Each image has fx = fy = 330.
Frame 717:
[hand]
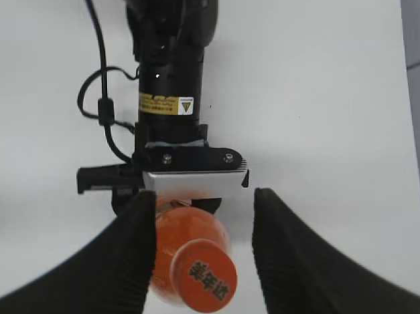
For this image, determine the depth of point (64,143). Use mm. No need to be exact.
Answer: 374 mm
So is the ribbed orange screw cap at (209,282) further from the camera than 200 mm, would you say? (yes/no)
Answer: no
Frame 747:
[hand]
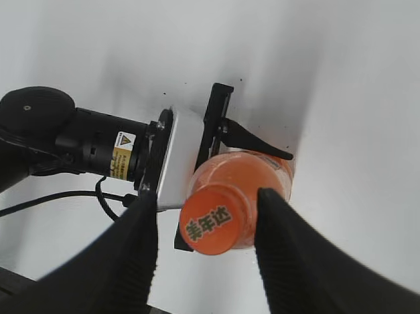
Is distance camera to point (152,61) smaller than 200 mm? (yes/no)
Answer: no
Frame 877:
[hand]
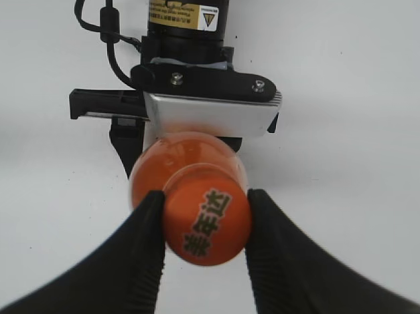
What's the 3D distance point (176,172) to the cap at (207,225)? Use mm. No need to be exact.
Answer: 31 mm
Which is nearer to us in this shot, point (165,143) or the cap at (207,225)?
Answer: the cap at (207,225)
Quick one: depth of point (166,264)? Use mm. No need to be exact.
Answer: 347 mm
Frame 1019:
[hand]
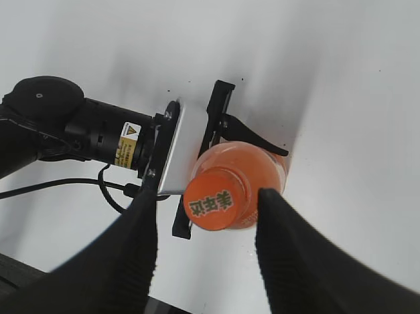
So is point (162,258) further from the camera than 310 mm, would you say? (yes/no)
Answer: yes
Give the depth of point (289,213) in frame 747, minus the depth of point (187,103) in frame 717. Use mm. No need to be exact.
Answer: -170 mm
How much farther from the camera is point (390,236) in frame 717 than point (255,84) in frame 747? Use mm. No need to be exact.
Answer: 66 mm
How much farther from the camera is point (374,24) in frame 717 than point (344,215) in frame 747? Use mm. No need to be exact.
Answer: 112 mm
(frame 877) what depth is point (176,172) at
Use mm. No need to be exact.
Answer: 127 mm
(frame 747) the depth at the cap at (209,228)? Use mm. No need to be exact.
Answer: 142 mm
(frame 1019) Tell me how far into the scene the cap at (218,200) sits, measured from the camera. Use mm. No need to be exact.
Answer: 152 mm
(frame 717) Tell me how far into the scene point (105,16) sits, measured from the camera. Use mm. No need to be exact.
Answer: 392 mm
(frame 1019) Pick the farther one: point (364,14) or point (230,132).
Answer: point (364,14)
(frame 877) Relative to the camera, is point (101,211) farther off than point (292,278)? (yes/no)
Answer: yes
